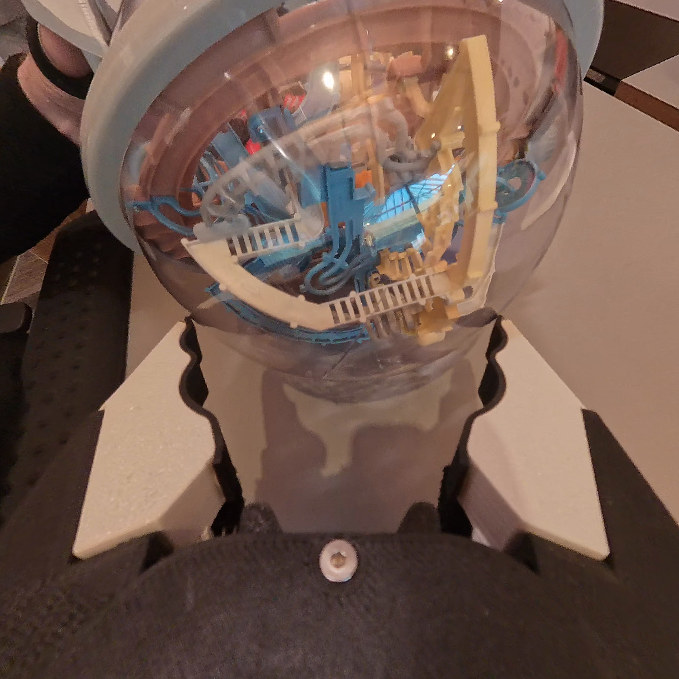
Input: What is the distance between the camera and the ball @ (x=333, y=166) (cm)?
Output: Roughly 7.9 centimeters
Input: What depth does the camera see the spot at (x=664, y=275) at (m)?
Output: Roughly 0.202 meters
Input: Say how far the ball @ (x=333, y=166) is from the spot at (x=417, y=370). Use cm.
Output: Roughly 9.3 centimeters
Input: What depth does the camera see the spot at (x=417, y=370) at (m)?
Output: Roughly 0.143 meters
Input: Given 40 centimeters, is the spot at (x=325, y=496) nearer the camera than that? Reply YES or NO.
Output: YES
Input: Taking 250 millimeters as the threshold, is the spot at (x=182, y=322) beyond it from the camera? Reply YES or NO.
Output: NO
